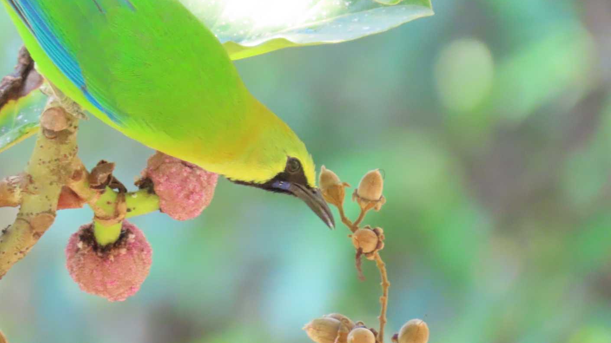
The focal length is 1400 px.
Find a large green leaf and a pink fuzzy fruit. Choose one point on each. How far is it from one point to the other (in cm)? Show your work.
Large green leaf: at (275, 0), depth: about 40.4 cm
Pink fuzzy fruit: at (109, 262), depth: about 38.7 cm
Difference in the image plane: about 8.7 cm
Depth difference = 40.4 - 38.7 = 1.7 cm
Straight-line distance = sqrt(difference in the image plane^2 + depth difference^2) = sqrt(8.7^2 + 1.7^2) = 8.9 cm
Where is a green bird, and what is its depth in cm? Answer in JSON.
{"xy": [107, 38], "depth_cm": 44.7}
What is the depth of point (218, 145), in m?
0.45
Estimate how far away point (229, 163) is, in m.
0.45
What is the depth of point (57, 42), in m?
0.45
